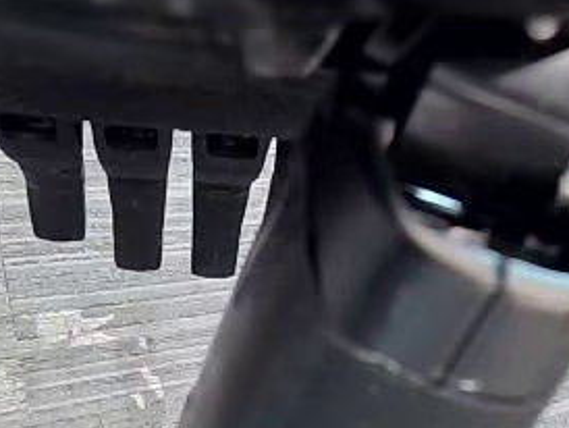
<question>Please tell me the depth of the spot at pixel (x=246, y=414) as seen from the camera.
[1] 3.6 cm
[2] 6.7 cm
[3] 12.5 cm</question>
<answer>2</answer>
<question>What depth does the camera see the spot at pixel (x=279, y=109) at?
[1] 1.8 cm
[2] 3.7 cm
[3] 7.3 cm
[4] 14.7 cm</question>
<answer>3</answer>
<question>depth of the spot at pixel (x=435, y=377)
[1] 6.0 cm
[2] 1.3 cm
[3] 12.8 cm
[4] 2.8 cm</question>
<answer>1</answer>
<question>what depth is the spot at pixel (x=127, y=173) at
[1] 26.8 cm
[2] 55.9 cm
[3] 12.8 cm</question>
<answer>3</answer>
